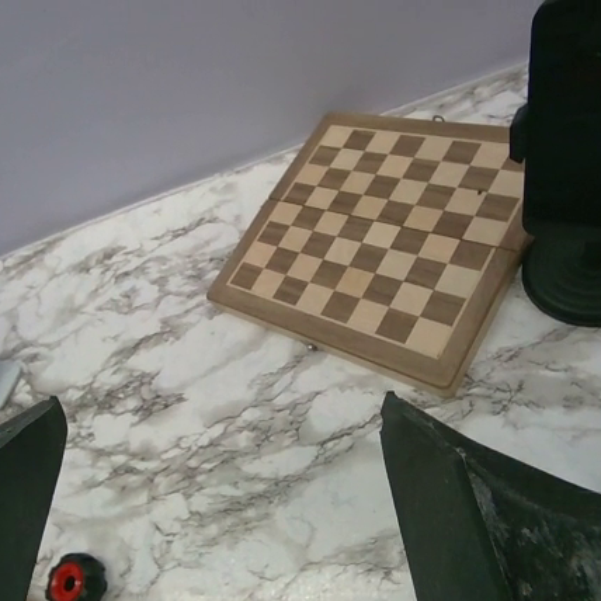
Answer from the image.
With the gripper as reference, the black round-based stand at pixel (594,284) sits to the right.
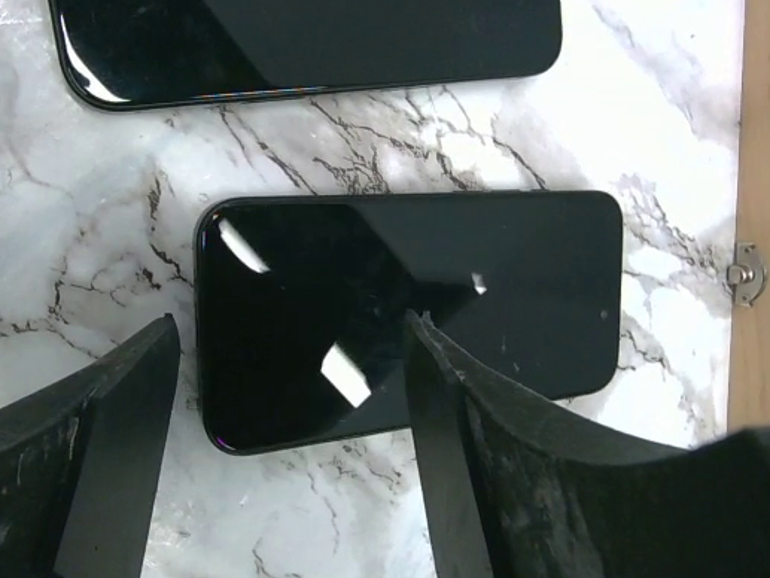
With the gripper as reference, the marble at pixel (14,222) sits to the left.
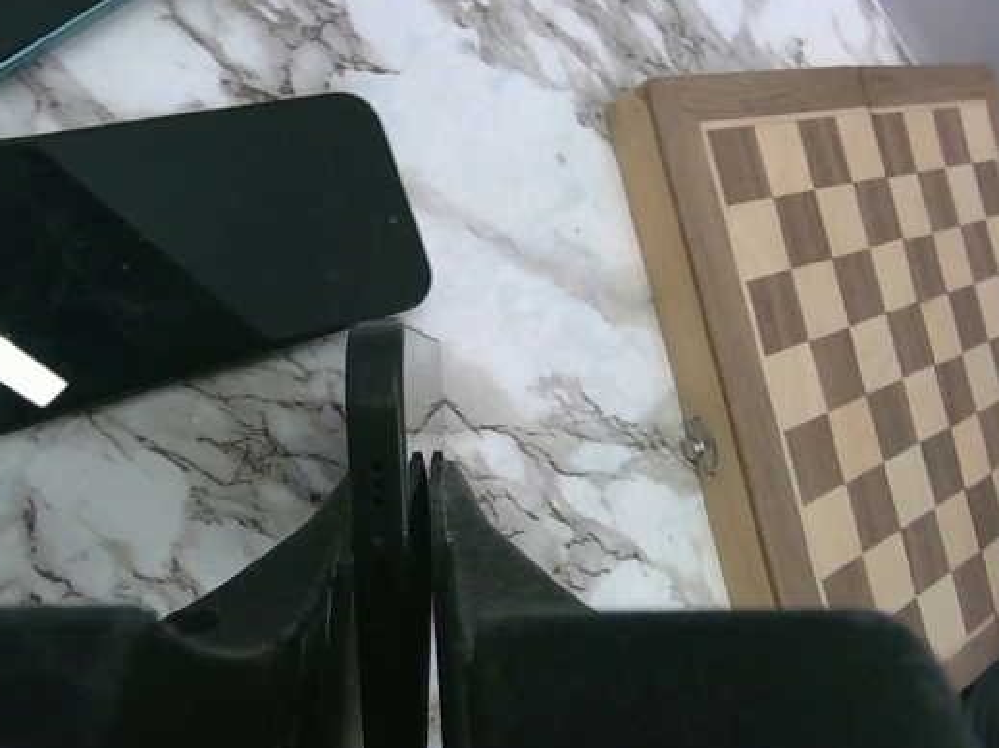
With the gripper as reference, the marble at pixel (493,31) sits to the right.
